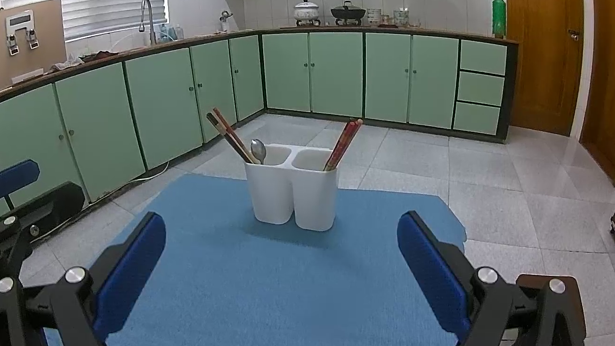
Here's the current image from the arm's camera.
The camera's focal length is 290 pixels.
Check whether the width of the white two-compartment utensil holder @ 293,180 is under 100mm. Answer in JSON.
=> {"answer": false}
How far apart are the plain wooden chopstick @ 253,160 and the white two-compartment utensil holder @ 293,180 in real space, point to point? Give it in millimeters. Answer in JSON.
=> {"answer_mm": 71}
